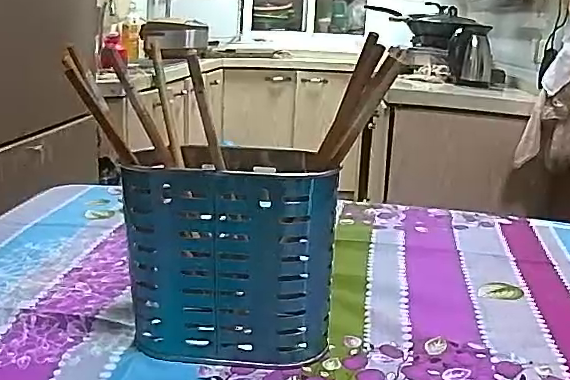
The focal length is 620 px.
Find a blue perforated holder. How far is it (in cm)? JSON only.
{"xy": [231, 255], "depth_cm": 39.6}
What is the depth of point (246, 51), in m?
3.105
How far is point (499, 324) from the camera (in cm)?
51.7
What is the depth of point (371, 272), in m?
0.596
